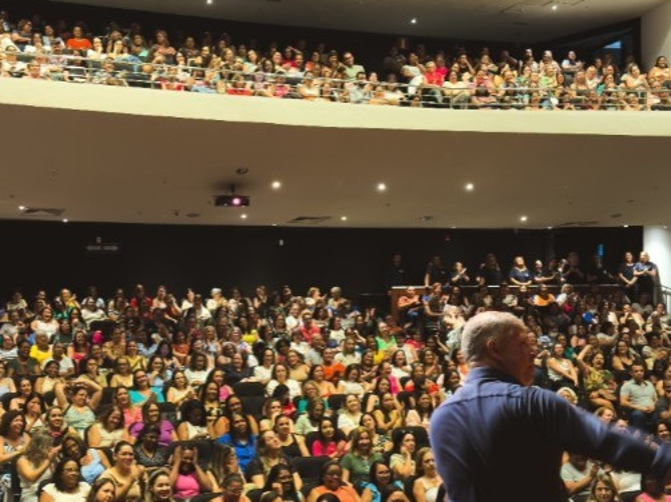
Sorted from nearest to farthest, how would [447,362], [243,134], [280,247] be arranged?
[447,362] → [243,134] → [280,247]

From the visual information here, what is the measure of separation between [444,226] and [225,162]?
5201mm

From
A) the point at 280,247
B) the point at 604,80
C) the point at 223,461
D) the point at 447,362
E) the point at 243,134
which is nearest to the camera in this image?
the point at 223,461

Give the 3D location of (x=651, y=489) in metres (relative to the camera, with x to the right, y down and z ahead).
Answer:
(1.78, 1.35, 6.09)

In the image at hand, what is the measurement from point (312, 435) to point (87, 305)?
15.9 feet

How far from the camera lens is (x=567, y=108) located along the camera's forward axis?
12.6 m

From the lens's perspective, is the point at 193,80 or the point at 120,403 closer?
the point at 120,403

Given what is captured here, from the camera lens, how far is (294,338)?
34.6 feet

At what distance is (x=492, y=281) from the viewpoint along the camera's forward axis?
45.9 ft

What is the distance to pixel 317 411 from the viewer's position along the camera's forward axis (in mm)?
7601

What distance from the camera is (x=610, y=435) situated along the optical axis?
2.02 m

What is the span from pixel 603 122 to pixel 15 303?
6.85m

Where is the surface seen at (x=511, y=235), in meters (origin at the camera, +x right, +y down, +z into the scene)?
(2.93, -0.24, 18.19)

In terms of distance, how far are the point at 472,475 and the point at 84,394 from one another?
5601mm

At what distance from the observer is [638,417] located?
8.81 metres

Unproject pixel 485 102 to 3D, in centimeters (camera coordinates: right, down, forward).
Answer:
(169, -168, 1240)

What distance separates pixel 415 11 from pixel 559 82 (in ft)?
9.75

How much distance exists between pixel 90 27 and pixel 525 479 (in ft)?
45.1

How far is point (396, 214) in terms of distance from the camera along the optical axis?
602 inches

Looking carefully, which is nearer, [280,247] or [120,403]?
[120,403]

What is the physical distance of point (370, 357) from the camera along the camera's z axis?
33.7 ft

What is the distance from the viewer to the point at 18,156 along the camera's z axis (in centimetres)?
1105

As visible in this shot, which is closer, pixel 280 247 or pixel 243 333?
pixel 243 333
